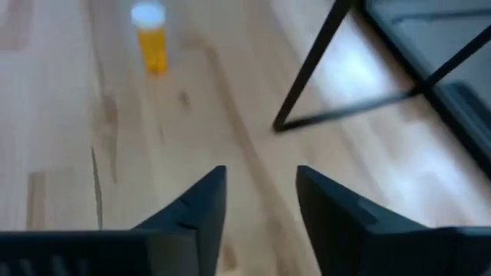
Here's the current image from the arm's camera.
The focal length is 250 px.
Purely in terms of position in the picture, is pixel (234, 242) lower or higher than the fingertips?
lower
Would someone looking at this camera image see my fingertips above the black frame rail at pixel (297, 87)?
no
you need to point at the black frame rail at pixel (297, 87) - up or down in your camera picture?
up
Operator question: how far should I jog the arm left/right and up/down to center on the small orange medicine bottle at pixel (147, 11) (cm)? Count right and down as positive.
-8.9, -8.1
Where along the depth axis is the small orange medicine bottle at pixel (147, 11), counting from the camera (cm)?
20.3
